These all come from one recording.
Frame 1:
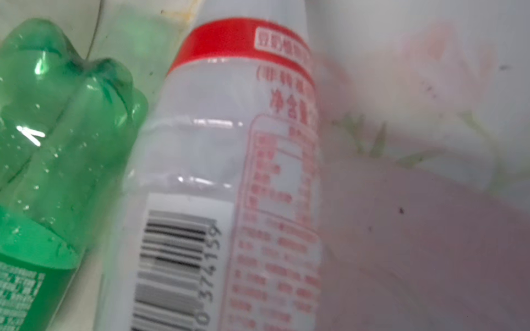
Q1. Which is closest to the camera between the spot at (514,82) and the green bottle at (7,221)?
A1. the green bottle at (7,221)

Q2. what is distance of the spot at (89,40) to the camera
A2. about 170 millimeters

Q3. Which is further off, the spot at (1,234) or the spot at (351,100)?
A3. the spot at (351,100)

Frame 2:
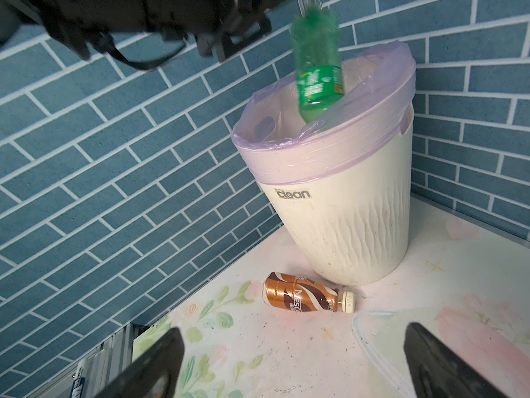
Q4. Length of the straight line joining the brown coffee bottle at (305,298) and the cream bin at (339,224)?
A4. about 154 millimeters

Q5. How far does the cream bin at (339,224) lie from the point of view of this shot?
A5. about 303 millimeters

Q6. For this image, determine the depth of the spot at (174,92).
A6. about 471 millimeters

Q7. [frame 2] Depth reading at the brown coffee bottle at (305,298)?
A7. about 381 millimeters

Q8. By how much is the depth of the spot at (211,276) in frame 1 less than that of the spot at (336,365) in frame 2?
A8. 252 millimeters

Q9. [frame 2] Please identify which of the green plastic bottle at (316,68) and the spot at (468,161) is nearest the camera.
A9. the green plastic bottle at (316,68)

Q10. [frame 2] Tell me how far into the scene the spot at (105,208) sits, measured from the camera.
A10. about 495 millimeters

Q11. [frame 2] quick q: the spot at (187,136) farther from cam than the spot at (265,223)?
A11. no

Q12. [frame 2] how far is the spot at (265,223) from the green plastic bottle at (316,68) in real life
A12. about 450 millimeters

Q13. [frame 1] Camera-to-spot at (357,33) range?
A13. about 145 millimeters

